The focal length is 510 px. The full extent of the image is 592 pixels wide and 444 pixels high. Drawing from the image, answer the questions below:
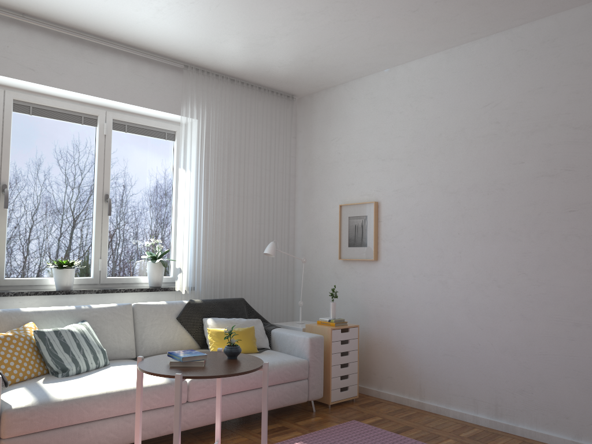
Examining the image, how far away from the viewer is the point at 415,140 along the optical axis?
4326 mm

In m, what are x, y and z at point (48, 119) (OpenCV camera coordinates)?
(-1.95, -0.88, 4.03)

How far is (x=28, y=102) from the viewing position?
3925 mm

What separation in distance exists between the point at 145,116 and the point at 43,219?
1256 mm

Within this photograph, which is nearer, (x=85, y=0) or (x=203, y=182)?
(x=85, y=0)

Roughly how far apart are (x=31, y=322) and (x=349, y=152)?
3027 millimetres

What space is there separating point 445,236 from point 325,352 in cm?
135

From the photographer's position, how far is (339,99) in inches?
198

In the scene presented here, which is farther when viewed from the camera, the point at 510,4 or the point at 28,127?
the point at 28,127

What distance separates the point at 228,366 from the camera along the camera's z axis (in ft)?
8.11

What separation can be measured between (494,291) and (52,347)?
301 centimetres

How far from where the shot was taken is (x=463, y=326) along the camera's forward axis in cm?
391

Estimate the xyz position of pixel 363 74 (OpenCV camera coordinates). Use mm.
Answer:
(623, -1443, 4738)

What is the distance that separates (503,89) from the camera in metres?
3.77

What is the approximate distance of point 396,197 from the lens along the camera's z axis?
14.6ft

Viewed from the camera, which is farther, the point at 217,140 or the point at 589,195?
the point at 217,140

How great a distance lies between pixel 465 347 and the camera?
3902mm

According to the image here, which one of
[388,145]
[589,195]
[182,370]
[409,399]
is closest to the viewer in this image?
[182,370]

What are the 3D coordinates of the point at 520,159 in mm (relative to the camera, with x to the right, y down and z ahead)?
(1600, -511, 3652)

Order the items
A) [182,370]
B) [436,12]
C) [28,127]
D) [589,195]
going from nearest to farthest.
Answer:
[182,370]
[589,195]
[436,12]
[28,127]

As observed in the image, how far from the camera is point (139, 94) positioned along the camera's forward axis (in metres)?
4.28

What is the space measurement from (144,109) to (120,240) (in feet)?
3.72

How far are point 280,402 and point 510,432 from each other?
5.36 feet
